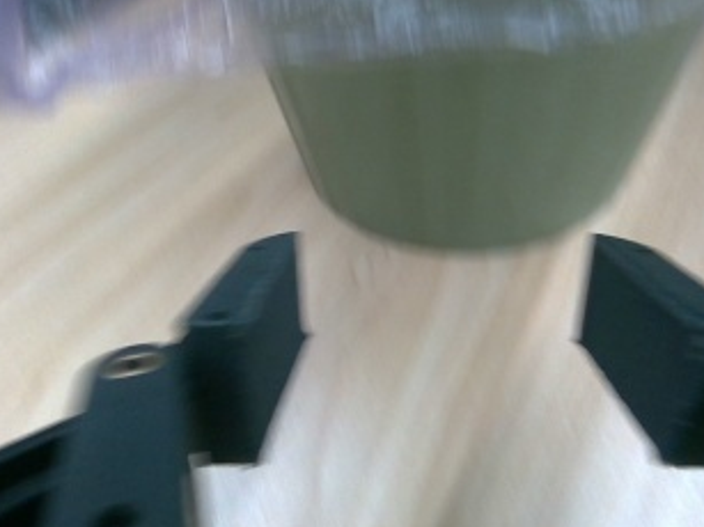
farther item, the spot at pixel (106, 399) vs the spot at pixel (338, 292): the spot at pixel (338, 292)
the spot at pixel (218, 436)/the spot at pixel (17, 436) farther from lens: the spot at pixel (17, 436)
the spot at pixel (349, 468) distance to camera: 15.8 cm
camera range to the spot at pixel (306, 248): 21.9 cm
the spot at pixel (317, 124) camera range: 18.1 cm
distance the spot at pixel (106, 399) to the spot at pixel (317, 124): 13.4 cm
